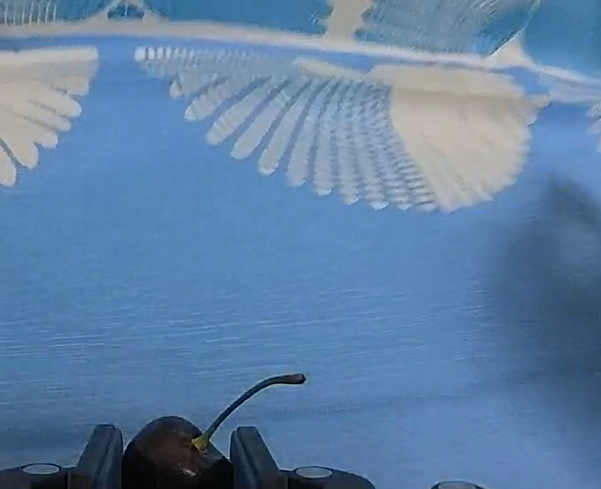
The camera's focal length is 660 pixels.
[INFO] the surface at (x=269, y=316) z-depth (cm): 28.8
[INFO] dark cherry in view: yes
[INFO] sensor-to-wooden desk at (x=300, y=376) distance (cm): no wooden desk in view
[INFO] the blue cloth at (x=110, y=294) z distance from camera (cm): 27.3
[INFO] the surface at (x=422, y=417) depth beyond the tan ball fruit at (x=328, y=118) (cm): not visible
